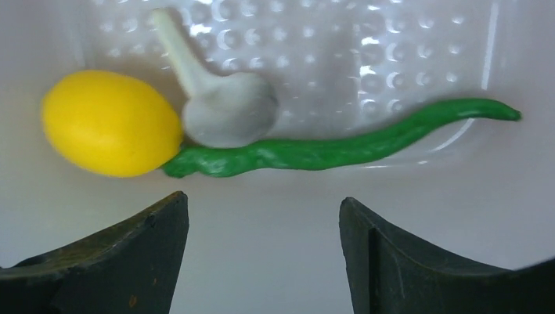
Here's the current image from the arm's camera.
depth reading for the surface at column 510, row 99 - 0.220 m
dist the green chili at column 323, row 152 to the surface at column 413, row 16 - 0.100 m
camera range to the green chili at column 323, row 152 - 0.225 m
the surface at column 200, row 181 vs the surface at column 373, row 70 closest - the surface at column 373, row 70
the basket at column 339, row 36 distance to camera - 0.216 m
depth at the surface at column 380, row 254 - 0.088 m
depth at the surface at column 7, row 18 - 0.235 m
